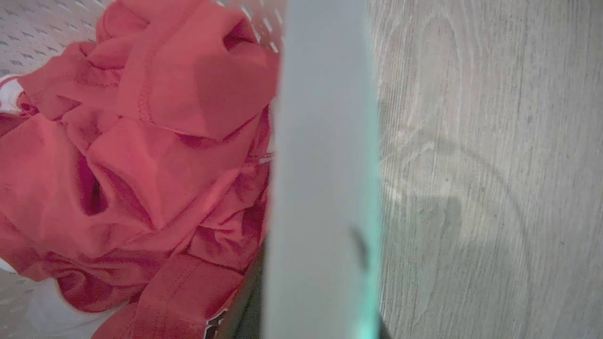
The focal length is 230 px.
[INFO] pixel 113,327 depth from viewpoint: 17 cm
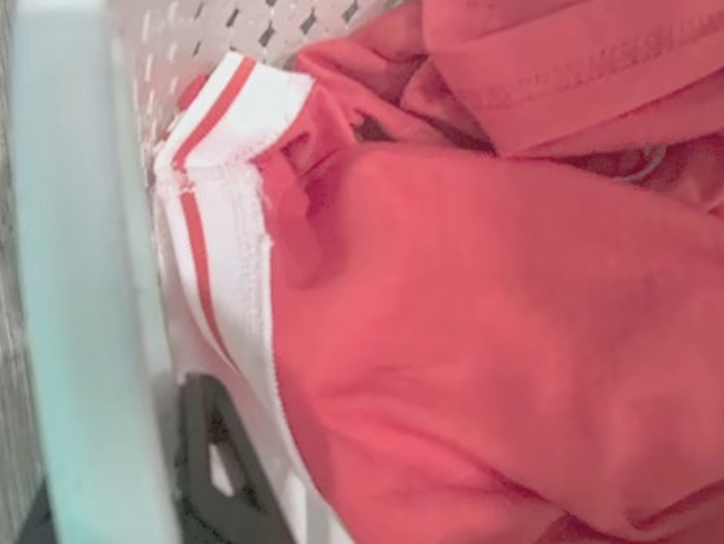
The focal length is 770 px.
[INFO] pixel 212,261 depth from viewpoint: 16 cm
